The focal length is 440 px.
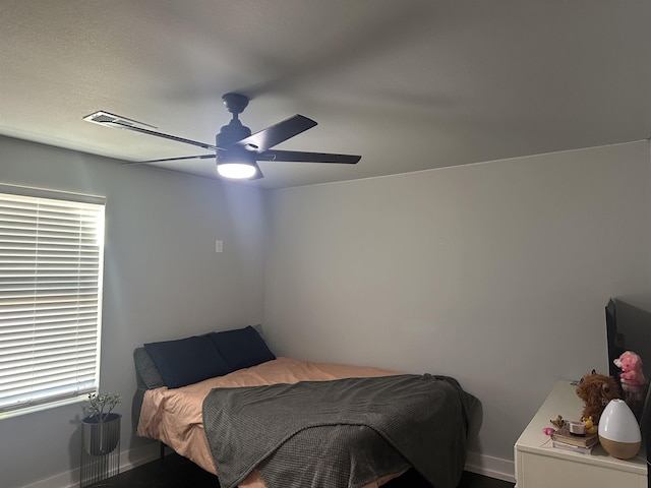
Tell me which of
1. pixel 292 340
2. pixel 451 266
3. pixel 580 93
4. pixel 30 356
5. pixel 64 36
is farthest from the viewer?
pixel 292 340

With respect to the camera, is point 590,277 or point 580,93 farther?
point 590,277

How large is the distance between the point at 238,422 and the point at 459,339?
1.83 metres

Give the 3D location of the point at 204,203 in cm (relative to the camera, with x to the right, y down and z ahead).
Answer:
(-113, -38, 412)

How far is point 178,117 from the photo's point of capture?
242cm

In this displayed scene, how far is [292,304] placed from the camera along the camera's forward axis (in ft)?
14.8

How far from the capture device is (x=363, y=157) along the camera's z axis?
329 centimetres

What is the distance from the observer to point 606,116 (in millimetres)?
2430

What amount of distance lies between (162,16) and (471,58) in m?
1.17

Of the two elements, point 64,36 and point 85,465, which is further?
point 85,465

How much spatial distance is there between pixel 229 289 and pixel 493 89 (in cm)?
308

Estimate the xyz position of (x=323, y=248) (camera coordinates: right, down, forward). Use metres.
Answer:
(-0.02, 0.05, 4.33)

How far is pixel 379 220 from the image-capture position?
157 inches

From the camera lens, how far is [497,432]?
10.9 ft

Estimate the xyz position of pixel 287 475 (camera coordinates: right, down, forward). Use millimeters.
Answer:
(-197, 1192, 2270)

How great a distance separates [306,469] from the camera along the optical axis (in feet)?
7.31

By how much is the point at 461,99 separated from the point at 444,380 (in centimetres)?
216

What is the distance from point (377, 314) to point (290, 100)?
2.31 meters

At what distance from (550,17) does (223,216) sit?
337cm

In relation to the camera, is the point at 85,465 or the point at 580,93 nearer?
the point at 580,93

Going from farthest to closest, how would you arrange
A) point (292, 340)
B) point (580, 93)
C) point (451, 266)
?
point (292, 340) → point (451, 266) → point (580, 93)

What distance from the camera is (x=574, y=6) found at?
141 centimetres

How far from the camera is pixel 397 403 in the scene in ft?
9.16
